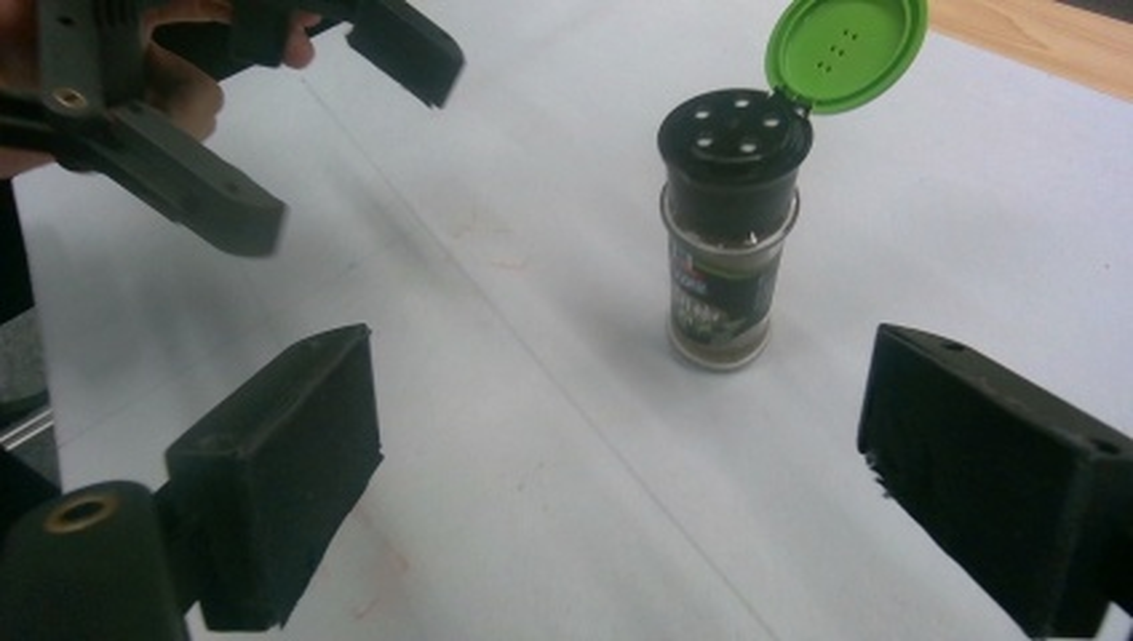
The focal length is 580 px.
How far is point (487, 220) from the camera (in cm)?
30.3
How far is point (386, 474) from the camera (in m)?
0.232
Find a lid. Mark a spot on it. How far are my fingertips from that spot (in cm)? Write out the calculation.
Where the fingertips would meet: at (611, 353), depth ~ 11.2 cm
Lid: at (843, 46), depth ~ 15.7 cm
Ahead = object depth - fingertip depth = 15.7 - 11.2 = 4.5 cm
Right of the fingertips ~ 6.7 cm
Down from the fingertips ~ -8.1 cm
Total distance = sqrt(ahead**2 + right**2 + down**2) = sqrt(4.5**2 + 6.7**2 + (-8.1)**2) = 11.4 cm
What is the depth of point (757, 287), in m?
0.190
